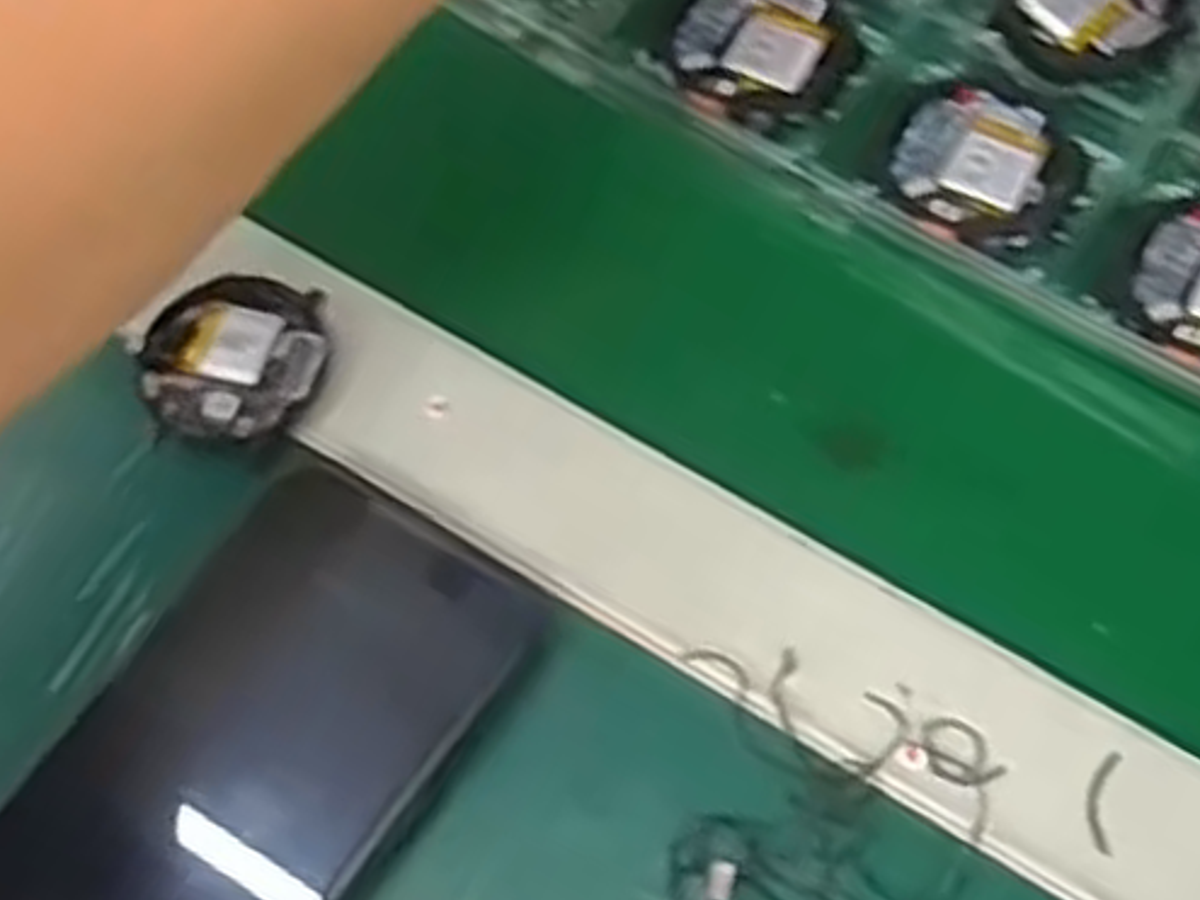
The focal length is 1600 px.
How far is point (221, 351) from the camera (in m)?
0.38
